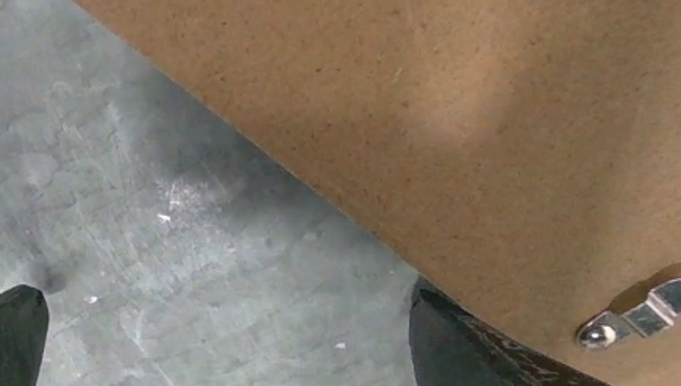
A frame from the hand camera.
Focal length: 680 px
The camera is separated from pixel 597,272 by 13.1 cm.
Of pixel 100,361 and pixel 567,216, the shallower in depth is pixel 567,216.
Of pixel 60,322 and pixel 16,91, the more distant from the viewpoint is pixel 60,322.
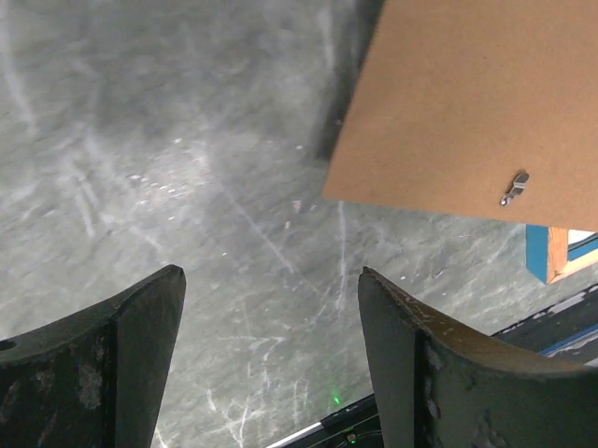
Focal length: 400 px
The camera is separated from pixel 434,206 by 21.9 cm.
Of pixel 497,294 and pixel 588,317, the shallower in depth is pixel 497,294.
Of pixel 122,223 and pixel 135,294, the more distant from the viewpoint is pixel 122,223.
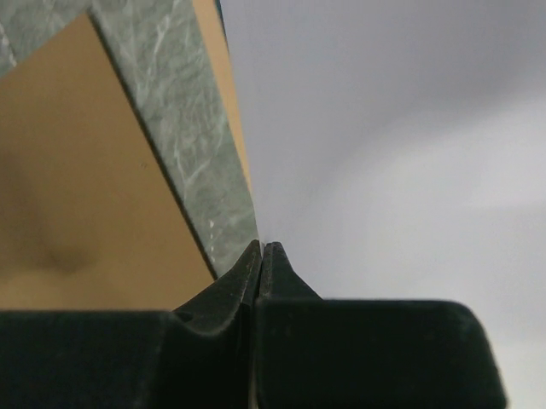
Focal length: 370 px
The camera is separated from pixel 399,105 by 20.7 cm.
Of pixel 101,316 and pixel 516,179, the shallower in depth is pixel 101,316.
Of pixel 190,284 and pixel 418,63, the more distant from the viewpoint is pixel 190,284.
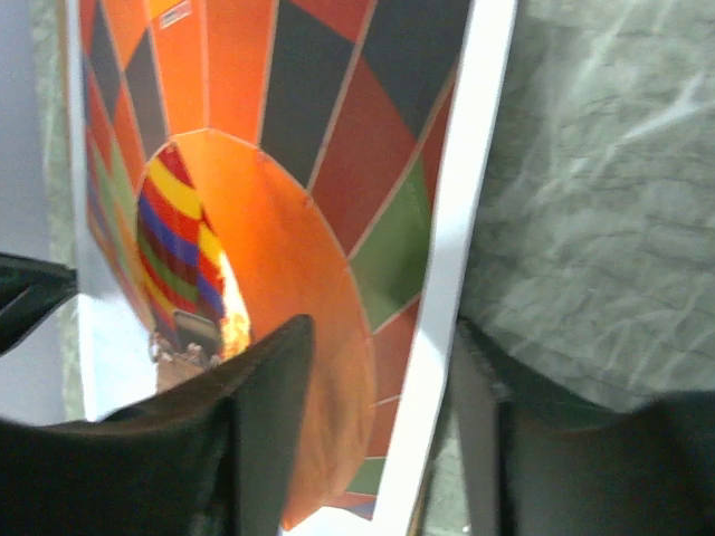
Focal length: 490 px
The camera is separated from pixel 11,292 by 32.4 cm.
Of pixel 213,249 and pixel 274,500, the shallower in depth is pixel 274,500.
Of pixel 415,388 and pixel 489,352, the more distant from the viewpoint is pixel 415,388.
